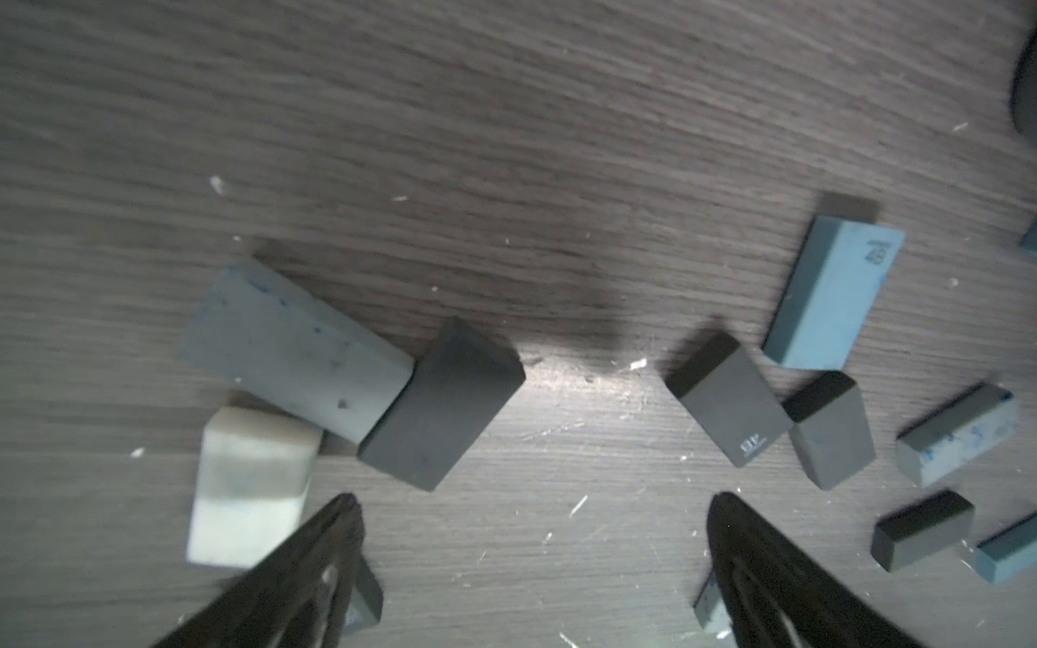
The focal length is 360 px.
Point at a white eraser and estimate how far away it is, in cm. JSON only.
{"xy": [253, 481], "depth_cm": 9.4}
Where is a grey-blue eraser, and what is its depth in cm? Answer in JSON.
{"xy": [291, 352], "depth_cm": 8.2}
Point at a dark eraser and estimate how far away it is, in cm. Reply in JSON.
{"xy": [443, 410], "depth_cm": 9.7}
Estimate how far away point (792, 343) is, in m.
0.112
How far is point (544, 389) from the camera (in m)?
0.112
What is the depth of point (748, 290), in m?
0.112
